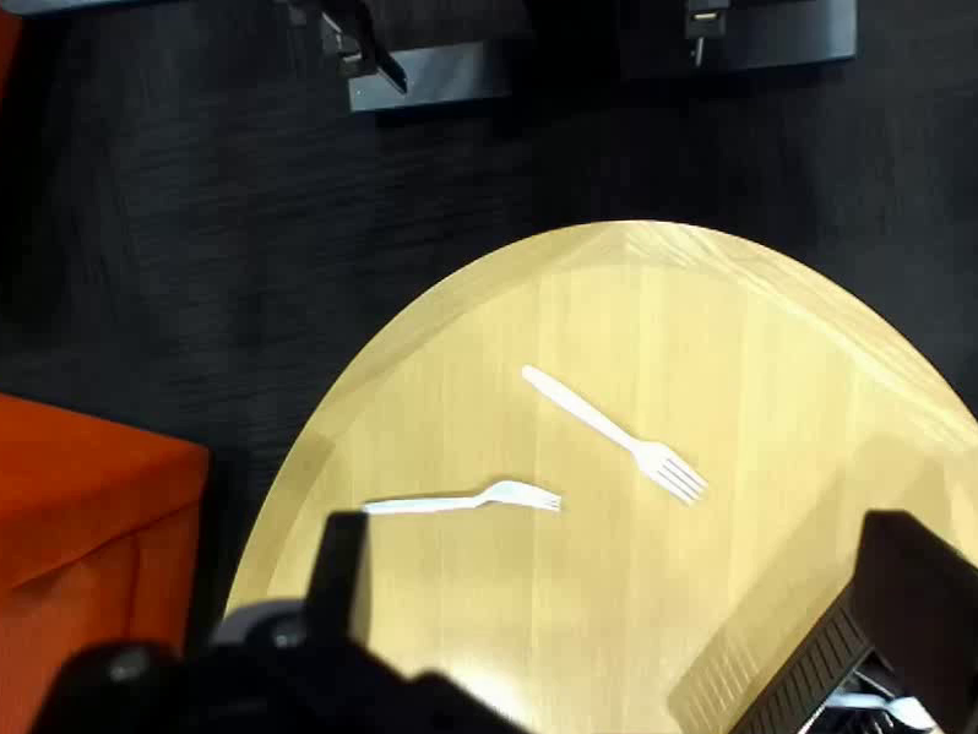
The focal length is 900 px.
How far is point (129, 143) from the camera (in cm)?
127.2
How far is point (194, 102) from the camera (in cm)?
124.8
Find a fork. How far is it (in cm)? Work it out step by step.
Location: (659, 463)
Edge pixels: (546, 374), (701, 496)
Apparent span = sqrt((701 - 546)**2 + (496 - 374)**2) = 197 px
Physical span ~ 14.9 cm
Depth = focal length * physical span / apparent span = 900 * 14.9 / 197 = 68.1 cm
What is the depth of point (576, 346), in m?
0.677
